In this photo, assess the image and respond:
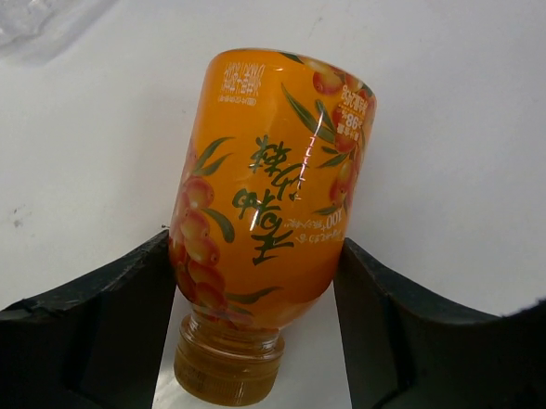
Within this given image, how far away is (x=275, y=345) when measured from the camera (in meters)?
0.13

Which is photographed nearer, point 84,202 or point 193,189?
point 193,189

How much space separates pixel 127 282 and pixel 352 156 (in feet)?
0.25

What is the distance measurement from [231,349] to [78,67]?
0.521 ft

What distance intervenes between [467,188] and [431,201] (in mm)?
21

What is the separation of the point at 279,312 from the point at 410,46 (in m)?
0.17

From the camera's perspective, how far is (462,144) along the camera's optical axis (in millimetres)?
192

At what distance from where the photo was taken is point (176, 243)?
0.12m

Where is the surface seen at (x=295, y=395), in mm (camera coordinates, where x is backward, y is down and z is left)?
(-162, 86, -10)

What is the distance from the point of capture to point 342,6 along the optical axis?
0.20 m

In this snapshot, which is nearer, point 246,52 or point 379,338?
point 379,338

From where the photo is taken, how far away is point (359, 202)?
7.14 inches

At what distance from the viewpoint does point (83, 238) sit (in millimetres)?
168

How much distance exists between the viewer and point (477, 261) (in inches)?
7.09

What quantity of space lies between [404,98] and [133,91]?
14.1 centimetres

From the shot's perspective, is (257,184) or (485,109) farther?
(485,109)

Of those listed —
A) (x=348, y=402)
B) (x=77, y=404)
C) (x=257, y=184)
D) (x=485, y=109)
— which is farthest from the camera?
(x=485, y=109)

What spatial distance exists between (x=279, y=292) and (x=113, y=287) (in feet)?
0.16

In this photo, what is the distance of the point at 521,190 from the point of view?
189 mm

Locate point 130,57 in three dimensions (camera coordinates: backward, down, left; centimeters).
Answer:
(-18.7, -7.6, 7.4)

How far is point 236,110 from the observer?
0.11 m

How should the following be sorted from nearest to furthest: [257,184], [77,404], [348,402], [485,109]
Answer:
[77,404] < [257,184] < [348,402] < [485,109]

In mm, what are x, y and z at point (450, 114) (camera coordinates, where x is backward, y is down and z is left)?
(-194, -48, -95)
